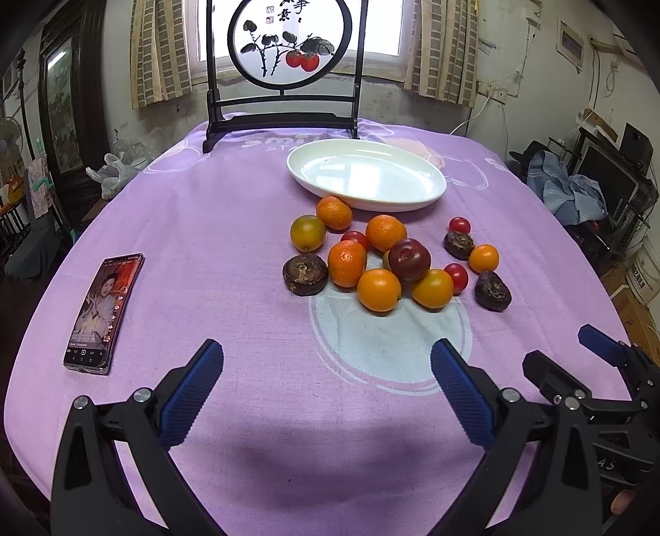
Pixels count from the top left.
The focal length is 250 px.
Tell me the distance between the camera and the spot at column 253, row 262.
25.9 centimetres
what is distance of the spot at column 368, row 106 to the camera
100.1 centimetres
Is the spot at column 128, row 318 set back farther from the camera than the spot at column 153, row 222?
no
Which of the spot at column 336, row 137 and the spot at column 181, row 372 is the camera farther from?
the spot at column 336, row 137
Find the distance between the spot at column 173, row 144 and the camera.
105.8 centimetres
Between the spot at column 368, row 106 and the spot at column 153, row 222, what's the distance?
108.8 centimetres
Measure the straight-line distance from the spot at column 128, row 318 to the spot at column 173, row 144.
128.7 centimetres
